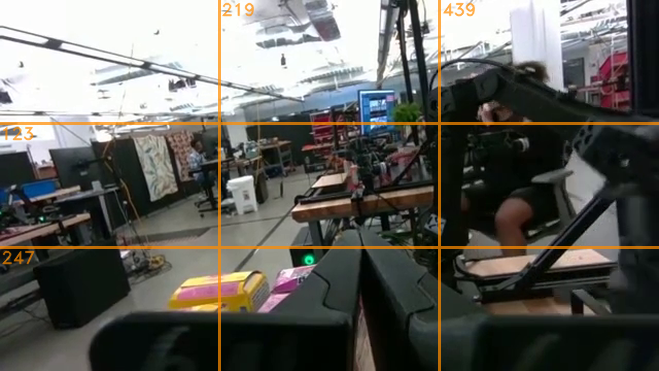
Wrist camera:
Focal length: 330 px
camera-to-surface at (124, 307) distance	2.79 m.
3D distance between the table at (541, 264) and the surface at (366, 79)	4.99 m.
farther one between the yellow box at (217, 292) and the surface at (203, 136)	The surface at (203, 136).
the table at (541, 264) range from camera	0.62 m.
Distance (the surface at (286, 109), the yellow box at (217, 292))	5.49 m.
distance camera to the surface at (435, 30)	4.82 m.
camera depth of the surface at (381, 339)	0.08 m.
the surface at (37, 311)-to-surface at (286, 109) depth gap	2.44 m.
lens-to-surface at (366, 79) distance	5.25 m.
